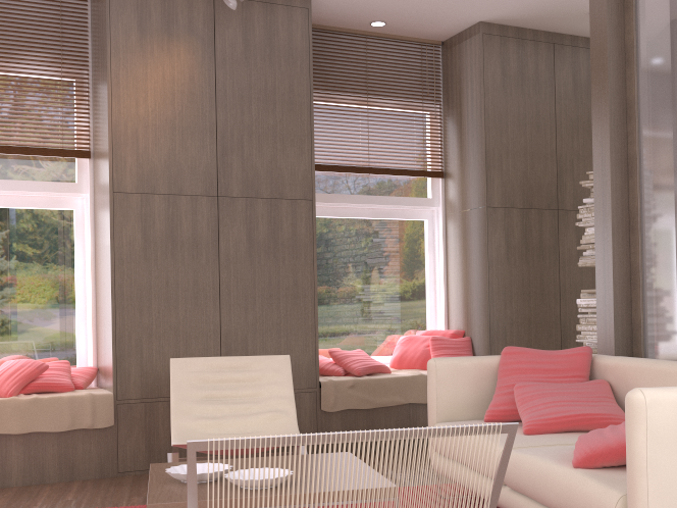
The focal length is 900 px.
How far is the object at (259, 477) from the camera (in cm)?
323.2
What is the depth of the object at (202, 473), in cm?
337.6
